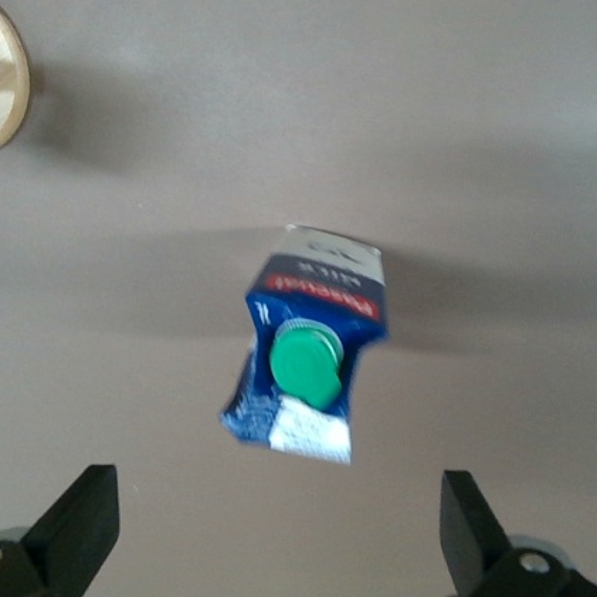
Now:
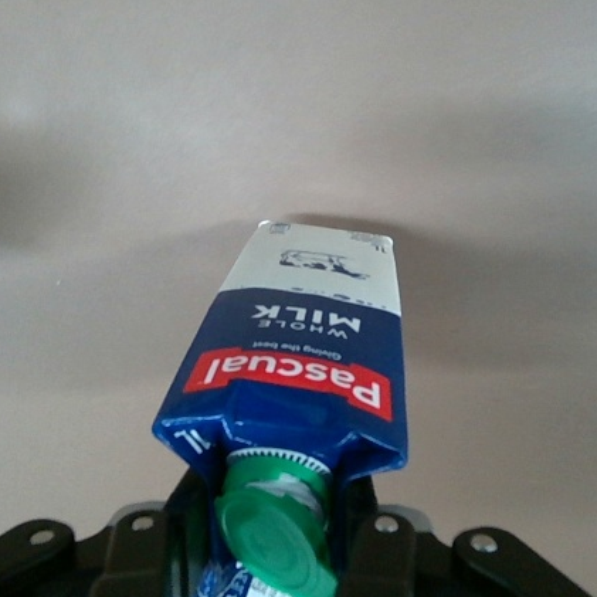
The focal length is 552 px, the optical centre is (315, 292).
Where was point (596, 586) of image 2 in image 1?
[551, 515]
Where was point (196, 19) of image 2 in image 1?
[289, 0]
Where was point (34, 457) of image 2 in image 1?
[95, 354]
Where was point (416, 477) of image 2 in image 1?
[415, 405]
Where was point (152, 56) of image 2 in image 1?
[248, 26]
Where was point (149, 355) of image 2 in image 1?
[207, 276]
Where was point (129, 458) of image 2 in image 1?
[176, 363]
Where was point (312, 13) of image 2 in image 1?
[384, 8]
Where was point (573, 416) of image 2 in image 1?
[550, 367]
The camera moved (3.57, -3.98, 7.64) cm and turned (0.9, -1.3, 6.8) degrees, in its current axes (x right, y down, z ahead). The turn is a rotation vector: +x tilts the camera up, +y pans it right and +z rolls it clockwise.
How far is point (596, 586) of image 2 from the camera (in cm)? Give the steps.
Match in image 1: (551, 515)
Lens distortion: small
Corrected for the turn = (551, 515) rotated by (-0.9, 1.3, -6.8) degrees = (593, 497)
Parallax in y = 497 − 586 = -89 px
Pixels from centre = 497 − 292 = 205 px
Depth = (focal length × move down − pixels from centre × move ahead) / parallax = (552 × (-3.98) − 205 × 7.64) / (-89) = (-2196.96 − 1566.2) / (-89) = -3763.16 / (-89) = 42.3 cm
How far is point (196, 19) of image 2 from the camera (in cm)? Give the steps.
Match in image 1: (289, 0)
Lens distortion: small
Corrected for the turn = (289, 0) rotated by (-0.9, 1.3, -6.8) degrees = (268, 16)
Parallax in x = 268 − 196 = 72 px
Pixels from centre = 268 − 315 = -47 px
Depth = (focal length × move right − pixels from centre × move ahead) / parallax = (552 × 3.57 − (-47) × 7.64) / 72 = (1970.64 − (-359.08)) / 72 = 2329.72 / 72 = 32.4 cm
